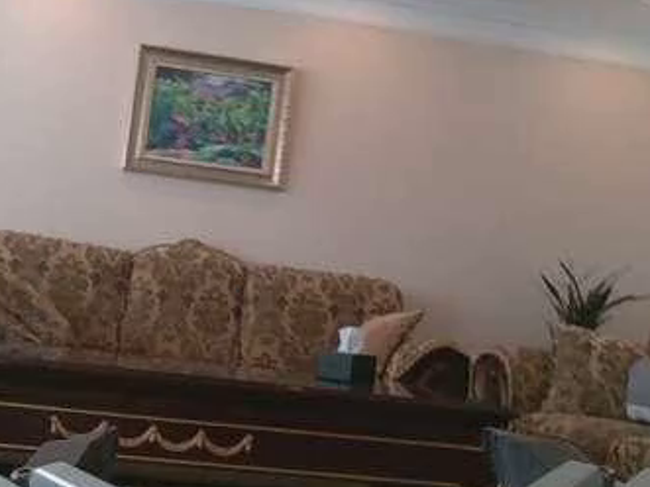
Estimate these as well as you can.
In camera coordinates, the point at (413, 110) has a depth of fourteen feet.
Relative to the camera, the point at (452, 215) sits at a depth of fourteen feet.
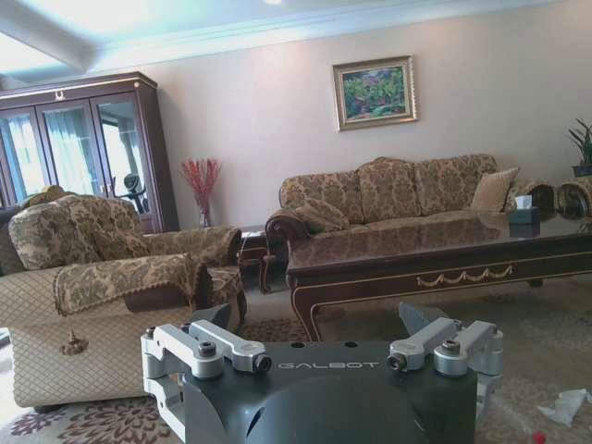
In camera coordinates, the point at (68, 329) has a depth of five feet.
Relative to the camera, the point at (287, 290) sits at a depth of ten feet.
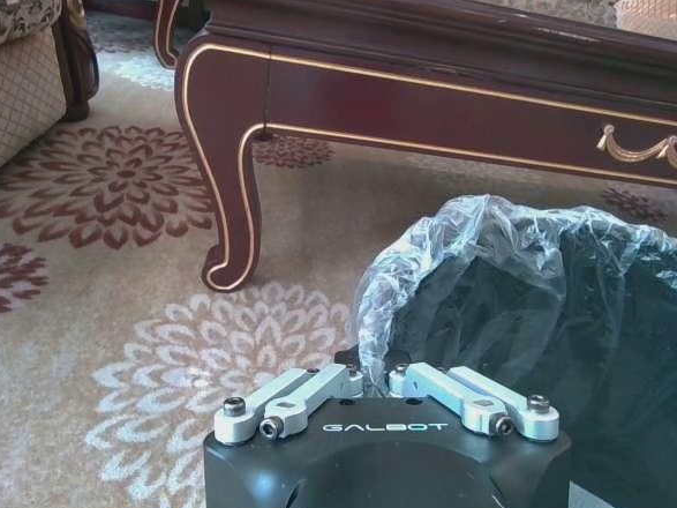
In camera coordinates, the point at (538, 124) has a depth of two feet.
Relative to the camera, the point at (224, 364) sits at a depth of two feet.
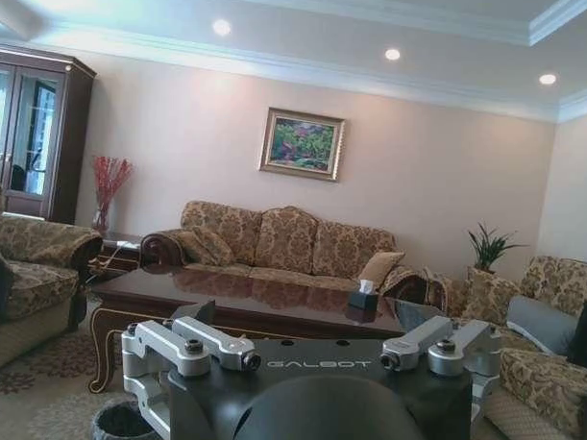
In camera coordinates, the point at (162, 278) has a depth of seven feet.
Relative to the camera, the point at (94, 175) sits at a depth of thirteen feet.
